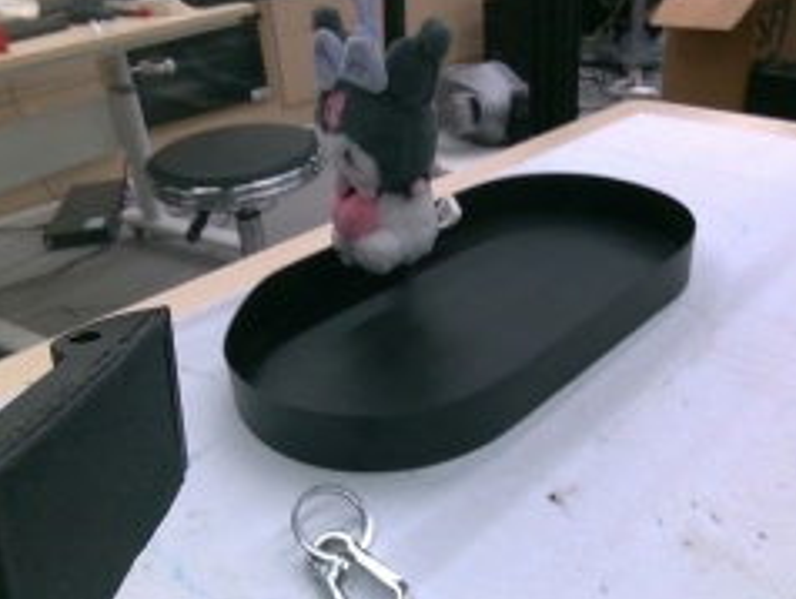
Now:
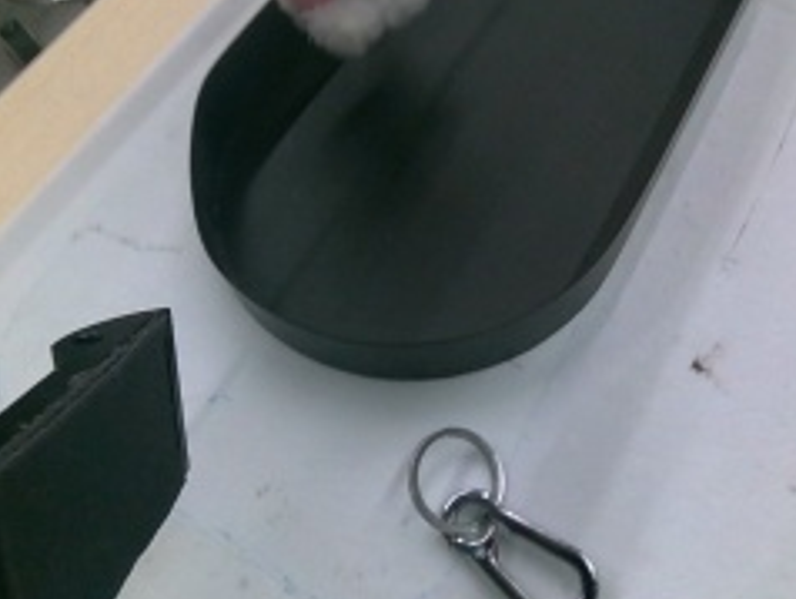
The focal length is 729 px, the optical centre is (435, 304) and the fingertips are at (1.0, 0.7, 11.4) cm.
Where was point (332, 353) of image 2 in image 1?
[283, 429]
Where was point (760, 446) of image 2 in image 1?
[585, 556]
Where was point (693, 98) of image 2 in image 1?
[612, 347]
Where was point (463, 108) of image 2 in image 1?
[438, 328]
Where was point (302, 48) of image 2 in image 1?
[344, 276]
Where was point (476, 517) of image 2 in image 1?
[335, 553]
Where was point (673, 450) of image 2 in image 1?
[513, 545]
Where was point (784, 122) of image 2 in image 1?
[674, 368]
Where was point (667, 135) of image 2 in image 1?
[581, 360]
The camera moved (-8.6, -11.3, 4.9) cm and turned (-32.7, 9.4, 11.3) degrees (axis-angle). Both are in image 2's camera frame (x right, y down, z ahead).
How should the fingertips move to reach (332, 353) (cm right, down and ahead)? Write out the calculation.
Same point in image 1: (283, 429)
Lens distortion: small
With the camera's turn undone = (283, 429) rotated by (32.7, -9.4, -11.3) degrees = (123, 38)
Shift in y = 38 − 353 = -315 px
Pixels from centre = 38 − 304 = -266 px
Depth = (focal length × move down − pixels from centre × move ahead) / shift = (729 × (-11.3) − (-266) × 4.9) / (-315) = (-8237.7 − (-1303.4)) / (-315) = -6934.3 / (-315) = 22.0 cm
Right of the camera = (x − centre x) × depth / focal length = (332 − 435) × 22.0 / 729 = -3.1 cm
Down from the camera = (y − centre y) × depth / focal length = (353 − 304) × 22.0 / 729 = 1.5 cm
Offset = (right, down, depth) − fingertips = (-3.1, 1.5, 22.0) − (1.0, 0.7, 11.4) = (-4.1, 0.8, 10.6) cm
Between the fingers? no
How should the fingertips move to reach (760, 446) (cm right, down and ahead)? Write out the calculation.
Same point in image 1: (585, 556)
Lens distortion: small
With the camera's turn undone = (585, 556) rotated by (32.7, -9.4, -11.3) degrees = (463, 107)
Shift in y = 107 − 446 = -339 px
Pixels from centre = 107 − 304 = -197 px
Depth = (focal length × move down − pixels from centre × move ahead) / shift = (729 × (-11.3) − (-197) × 4.9) / (-339) = (-8237.7 − (-965.3)) / (-339) = -7272.4 / (-339) = 21.5 cm
Right of the camera = (x − centre x) × depth / focal length = (760 − 435) × 21.5 / 729 = 9.6 cm
Down from the camera = (y − centre y) × depth / focal length = (446 − 304) × 21.5 / 729 = 4.2 cm
Offset = (right, down, depth) − fingertips = (9.6, 4.2, 21.5) − (1.0, 0.7, 11.4) = (8.6, 3.5, 10.1) cm
Between the fingers? no
